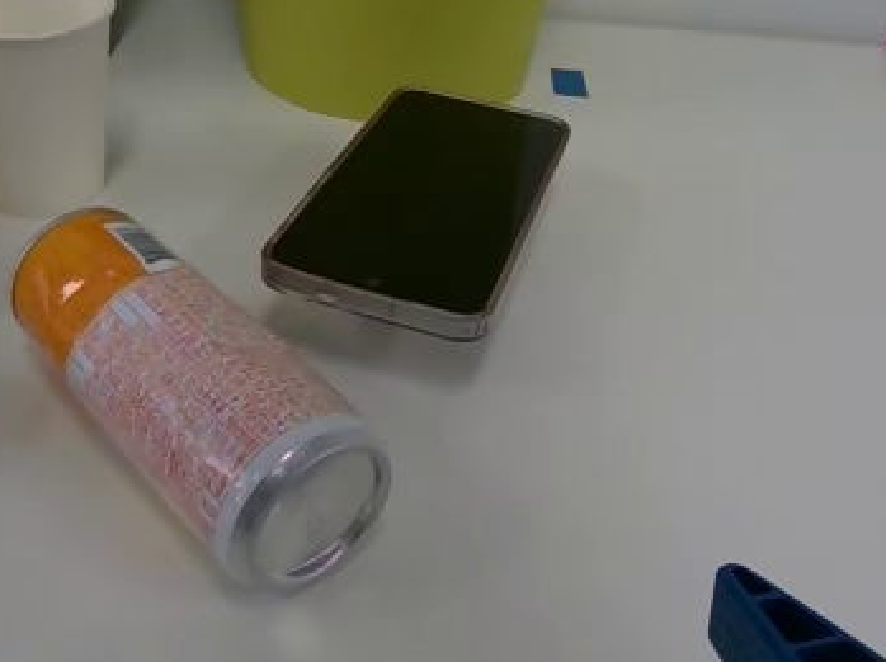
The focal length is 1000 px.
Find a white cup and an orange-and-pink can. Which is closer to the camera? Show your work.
White cup: pixel (29, 74), depth ≈ 36.7 cm
Orange-and-pink can: pixel (234, 429), depth ≈ 24.9 cm
Compare the depths: 24.9 < 36.7
Answer: orange-and-pink can
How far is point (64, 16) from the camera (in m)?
0.412
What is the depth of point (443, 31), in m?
0.482
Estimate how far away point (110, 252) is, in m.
0.301
